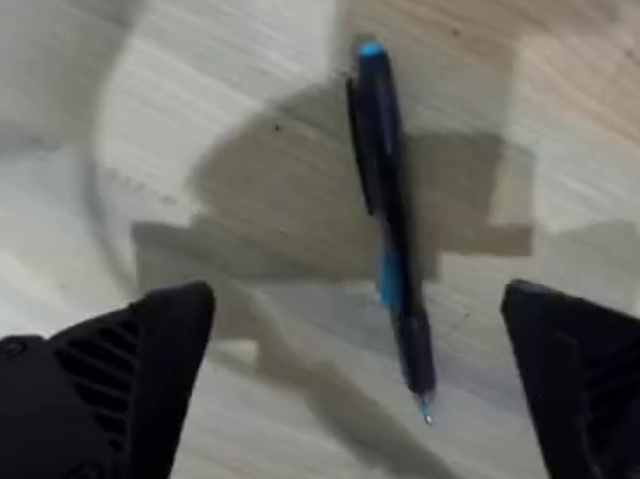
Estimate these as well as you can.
Is the dark pen at 389,229 or pixel 524,458 the nearer one? Answer: The dark pen at 389,229
Range to pixel 255,159? Answer: Roughly 22.3 cm
Which is nearer to us in this shot, pixel 11,154 or pixel 265,425? Answer: Pixel 11,154
How far does pixel 218,248 lie from the point of view of this shot? Answer: Roughly 23.6 cm
What's the distance from my viewpoint to pixel 6,295? Answer: Roughly 25.0 cm
Give me the depth of pixel 431,342. Answer: Roughly 24.4 cm
How far is pixel 218,248 located from the dark pen at 389,229? Answer: Roughly 6.4 cm
Estimate the real-world distance between pixel 255,159 and pixel 11,154. Answer: Roughly 8.5 cm
